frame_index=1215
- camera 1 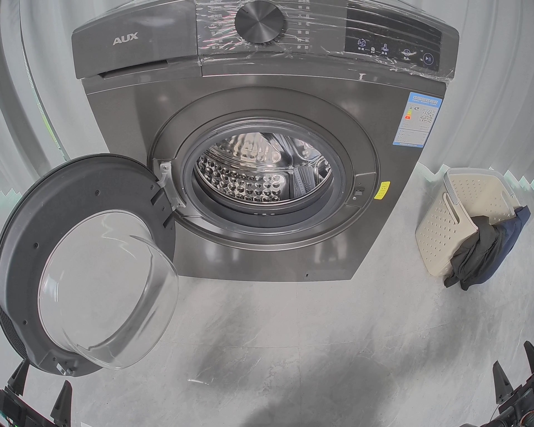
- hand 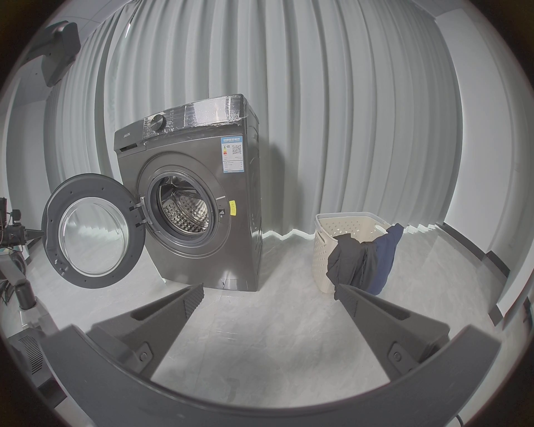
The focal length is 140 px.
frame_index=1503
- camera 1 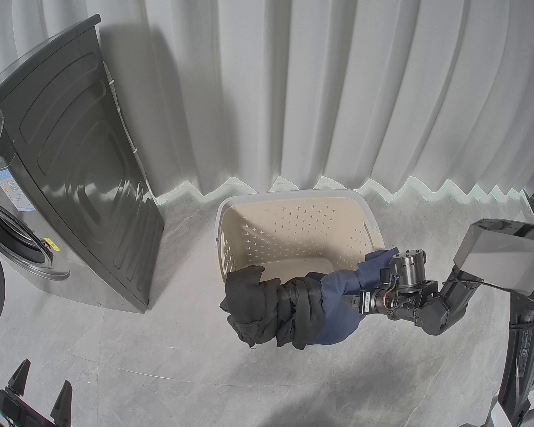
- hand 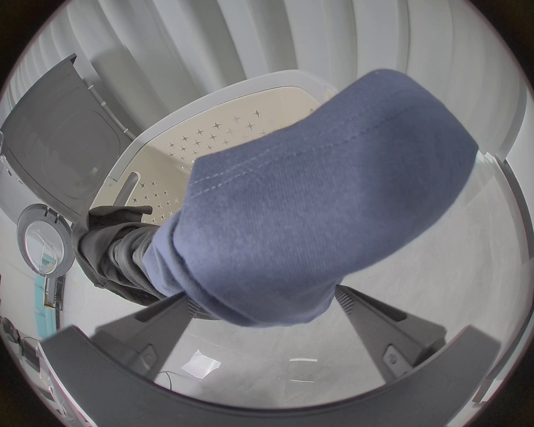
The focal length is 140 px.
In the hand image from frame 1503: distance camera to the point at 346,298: 0.087 m
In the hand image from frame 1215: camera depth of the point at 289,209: 1.093 m
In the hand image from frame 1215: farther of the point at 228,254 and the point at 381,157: the point at 381,157
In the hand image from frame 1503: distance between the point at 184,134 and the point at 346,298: 0.360 m
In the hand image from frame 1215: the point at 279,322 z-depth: 0.550 m
